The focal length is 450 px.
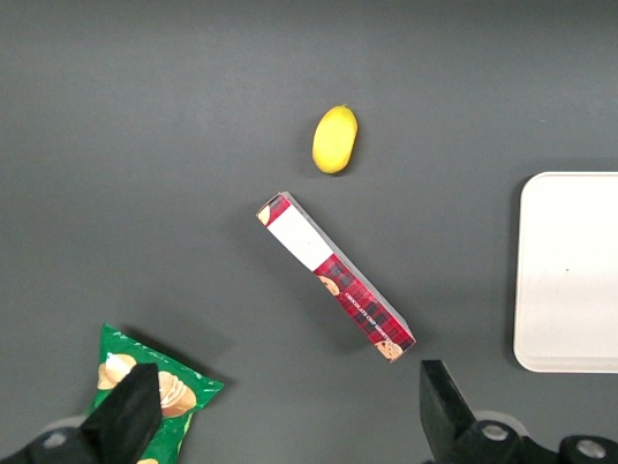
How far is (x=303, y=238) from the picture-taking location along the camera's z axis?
0.516m

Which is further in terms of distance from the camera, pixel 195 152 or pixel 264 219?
pixel 195 152

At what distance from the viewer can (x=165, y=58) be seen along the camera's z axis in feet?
1.903

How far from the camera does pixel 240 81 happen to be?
578mm

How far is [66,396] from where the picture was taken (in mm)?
657

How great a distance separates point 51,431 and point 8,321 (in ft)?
2.151

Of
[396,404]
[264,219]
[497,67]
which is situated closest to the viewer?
[264,219]

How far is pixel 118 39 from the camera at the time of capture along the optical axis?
58.1 cm

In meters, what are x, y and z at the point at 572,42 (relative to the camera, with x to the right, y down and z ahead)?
(0.330, -0.238, 0.543)

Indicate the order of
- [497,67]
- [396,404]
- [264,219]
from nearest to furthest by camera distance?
1. [264,219]
2. [497,67]
3. [396,404]

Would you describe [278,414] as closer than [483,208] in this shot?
No

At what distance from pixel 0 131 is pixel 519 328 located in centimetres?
75.1

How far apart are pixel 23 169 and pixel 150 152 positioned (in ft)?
0.589

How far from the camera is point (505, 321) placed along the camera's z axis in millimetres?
598

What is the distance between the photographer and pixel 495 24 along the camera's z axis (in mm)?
546

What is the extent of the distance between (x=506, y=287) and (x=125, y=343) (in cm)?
51.0

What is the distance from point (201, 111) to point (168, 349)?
1.088 feet

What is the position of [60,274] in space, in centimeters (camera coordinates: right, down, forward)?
(-34.7, 5.8, 63.1)

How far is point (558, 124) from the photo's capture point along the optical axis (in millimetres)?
558

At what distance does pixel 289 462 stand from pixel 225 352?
18.5 centimetres

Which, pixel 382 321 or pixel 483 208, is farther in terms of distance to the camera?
pixel 483 208

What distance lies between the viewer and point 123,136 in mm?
598

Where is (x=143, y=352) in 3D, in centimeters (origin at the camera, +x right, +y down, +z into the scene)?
(-21.5, 15.7, 59.1)
